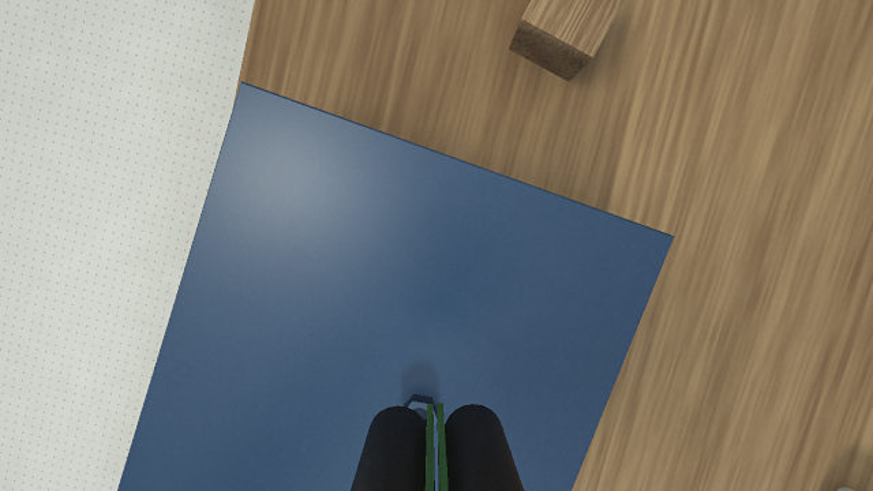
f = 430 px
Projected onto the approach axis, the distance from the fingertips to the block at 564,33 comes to 94 millimeters.
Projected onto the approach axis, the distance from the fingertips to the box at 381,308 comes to 68 millimeters.
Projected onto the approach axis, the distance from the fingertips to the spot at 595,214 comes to 65 millimeters.
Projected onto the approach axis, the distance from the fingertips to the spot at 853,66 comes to 126 millimeters.
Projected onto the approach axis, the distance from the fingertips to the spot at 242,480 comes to 71 millimeters.
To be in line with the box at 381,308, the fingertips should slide 21 millimeters left.
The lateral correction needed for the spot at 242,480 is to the left.
